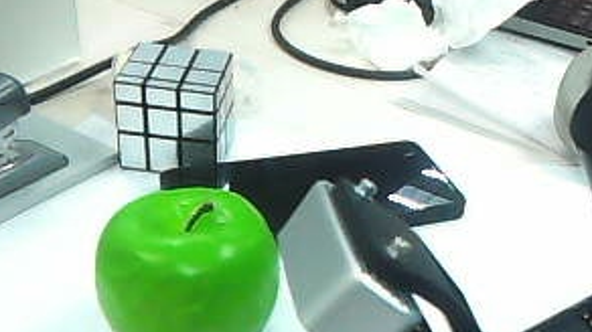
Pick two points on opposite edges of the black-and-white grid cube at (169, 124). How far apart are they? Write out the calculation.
True span ≈ 7.4 cm
Edge pixels: (165, 168), (179, 47)
Span in pixels = √((179 − 165)² + (168 − 47)²) = 122 px
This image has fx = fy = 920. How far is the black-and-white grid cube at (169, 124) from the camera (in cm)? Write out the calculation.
Depth = focal length × true span / span in pixels = 920 × 7.4 / 122 = 55.8 cm
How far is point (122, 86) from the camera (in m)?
0.520
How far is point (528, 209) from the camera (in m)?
0.571
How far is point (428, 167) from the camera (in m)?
0.575
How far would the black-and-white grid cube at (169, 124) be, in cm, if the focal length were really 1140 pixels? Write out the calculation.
Depth = focal length × true span / span in pixels = 1140 × 7.4 / 122 = 69.1 cm
